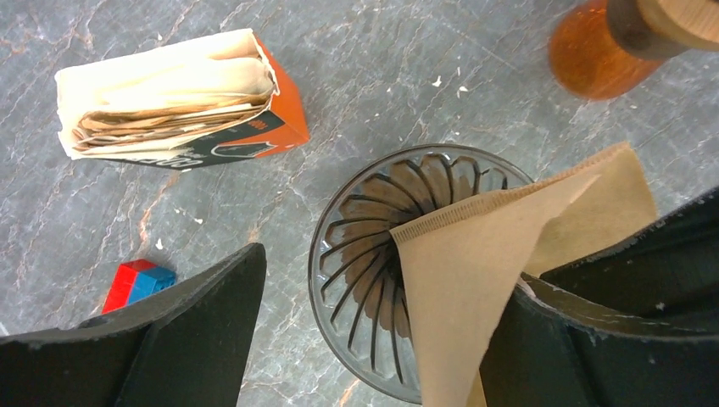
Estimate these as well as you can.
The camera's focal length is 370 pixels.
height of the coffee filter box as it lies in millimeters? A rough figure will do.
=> 132mm
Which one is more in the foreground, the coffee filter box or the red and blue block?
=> the coffee filter box
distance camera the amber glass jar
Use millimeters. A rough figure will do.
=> 283mm
